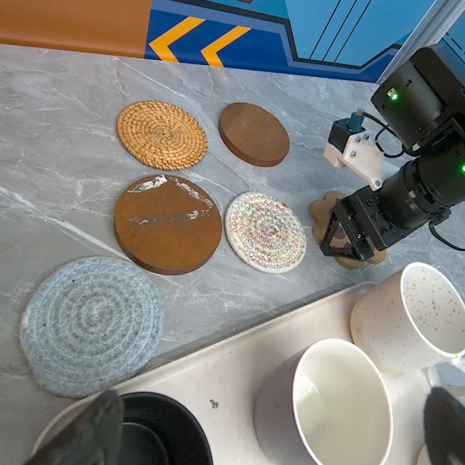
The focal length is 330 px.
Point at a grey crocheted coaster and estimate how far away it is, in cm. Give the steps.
Position in the image: (91, 325)
Opposite edges: (65, 263), (116, 383)
Span in the image = √((116 - 65)² + (383 - 263)²) = 130 px
True span ≈ 10.4 cm
Depth = focal length × true span / span in the image = 330 × 10.4 / 130 = 26.4 cm
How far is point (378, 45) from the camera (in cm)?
72.7
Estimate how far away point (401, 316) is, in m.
0.31
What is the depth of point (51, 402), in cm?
23.9
